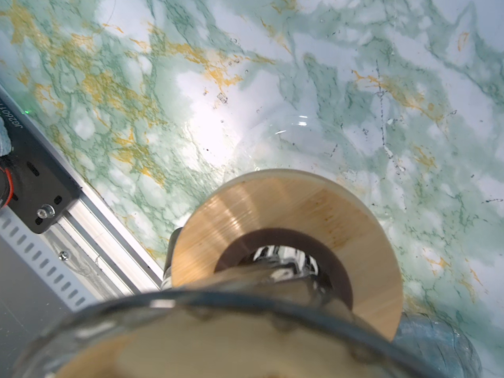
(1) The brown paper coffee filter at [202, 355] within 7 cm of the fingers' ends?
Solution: Yes.
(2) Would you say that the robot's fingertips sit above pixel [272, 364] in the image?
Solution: Yes.
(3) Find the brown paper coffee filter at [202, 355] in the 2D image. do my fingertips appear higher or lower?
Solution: Higher.
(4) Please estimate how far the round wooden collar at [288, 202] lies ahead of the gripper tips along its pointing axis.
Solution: 25 mm.
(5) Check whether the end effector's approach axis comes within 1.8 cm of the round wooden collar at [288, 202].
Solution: No.
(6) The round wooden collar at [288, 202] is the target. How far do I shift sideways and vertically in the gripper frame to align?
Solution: 6 mm right, then 27 mm up.
